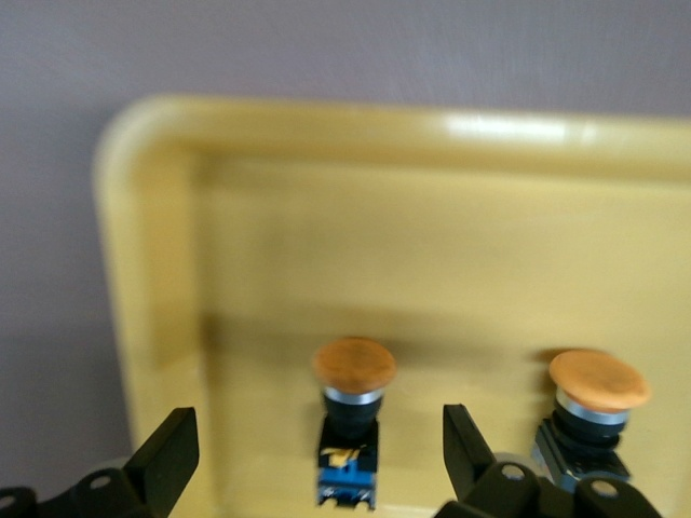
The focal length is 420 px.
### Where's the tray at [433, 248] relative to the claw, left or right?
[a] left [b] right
b

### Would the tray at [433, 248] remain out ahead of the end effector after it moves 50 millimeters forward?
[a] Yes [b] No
b

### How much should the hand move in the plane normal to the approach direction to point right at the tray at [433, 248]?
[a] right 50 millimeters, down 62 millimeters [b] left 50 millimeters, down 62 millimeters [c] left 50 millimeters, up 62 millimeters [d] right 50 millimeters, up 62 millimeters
d

